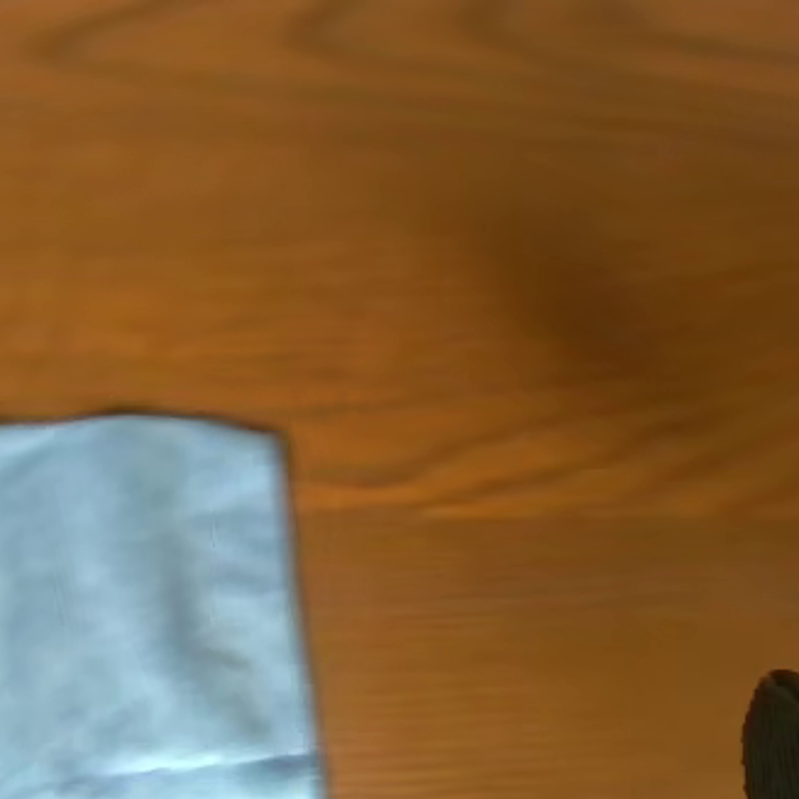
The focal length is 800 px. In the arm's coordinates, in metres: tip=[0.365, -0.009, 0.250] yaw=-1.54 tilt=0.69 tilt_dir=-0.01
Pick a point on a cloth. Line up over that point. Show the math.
Cloth: pixel (64, 548)
Where the gripper would land: (340, 672)
Error right in the image ≈ -0.122 m
Error up in the image ≈ 0.052 m
Image right, in the arm's axes = (cos(yaw), sin(yaw)) = (cos(-1.54), sin(-1.54)) = (0.031, -1.000)
Image up, in the arm's axes = (-sin(yaw), cos(yaw)) = (1.000, 0.031)
Move = error right · image right + error up · image up = -0.122 · (0.031, -1.000) + 0.052 · (1.000, 0.031) = (0.048, 0.124) m
Target = tip + move = (0.365, -0.009) + (0.048, 0.124) = (0.413, 0.115) m
Distance to move = √(0.048² + 0.124²) = 0.133 m
Lined up before the move (within 0.02 m)? 0.133 ≥ 0.02, so no
